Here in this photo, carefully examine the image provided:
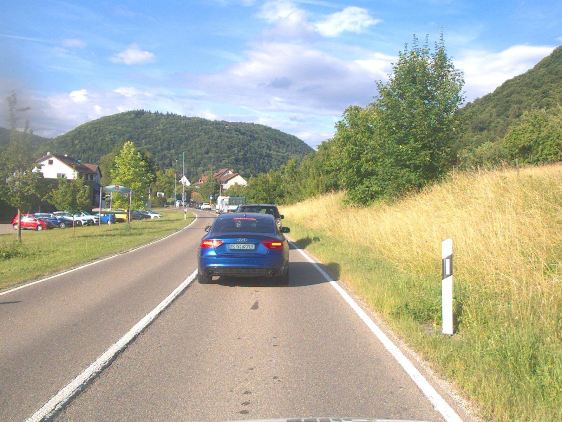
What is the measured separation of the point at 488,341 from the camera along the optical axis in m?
5.53

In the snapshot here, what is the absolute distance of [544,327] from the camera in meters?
5.61

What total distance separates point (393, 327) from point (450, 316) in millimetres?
769

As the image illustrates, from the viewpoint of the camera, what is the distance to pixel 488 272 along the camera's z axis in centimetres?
900

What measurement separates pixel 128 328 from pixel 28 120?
25227mm

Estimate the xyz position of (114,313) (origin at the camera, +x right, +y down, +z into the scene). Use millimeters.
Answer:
(-2383, 1402, 8237)

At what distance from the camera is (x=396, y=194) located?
92.6 feet

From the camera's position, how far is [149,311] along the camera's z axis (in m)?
8.37

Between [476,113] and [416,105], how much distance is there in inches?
140

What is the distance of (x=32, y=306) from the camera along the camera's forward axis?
867cm

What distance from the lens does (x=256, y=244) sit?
10.5m

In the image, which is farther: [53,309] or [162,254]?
[162,254]

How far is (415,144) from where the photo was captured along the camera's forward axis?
1057 inches

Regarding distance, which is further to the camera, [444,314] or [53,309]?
[53,309]

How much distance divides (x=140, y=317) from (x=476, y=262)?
551cm

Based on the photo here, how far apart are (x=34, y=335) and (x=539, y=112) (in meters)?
49.1

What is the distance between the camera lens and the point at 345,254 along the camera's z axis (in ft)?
52.2

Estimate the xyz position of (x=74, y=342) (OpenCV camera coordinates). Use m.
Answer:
(-2.34, 1.42, 6.55)

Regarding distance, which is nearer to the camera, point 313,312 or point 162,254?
point 313,312

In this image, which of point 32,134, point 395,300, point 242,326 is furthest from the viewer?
point 32,134

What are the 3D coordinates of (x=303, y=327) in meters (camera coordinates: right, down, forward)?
(0.30, 1.44, 7.39)

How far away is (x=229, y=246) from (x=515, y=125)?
46065mm

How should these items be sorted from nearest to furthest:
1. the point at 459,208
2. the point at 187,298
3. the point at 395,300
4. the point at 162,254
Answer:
the point at 395,300 → the point at 187,298 → the point at 459,208 → the point at 162,254
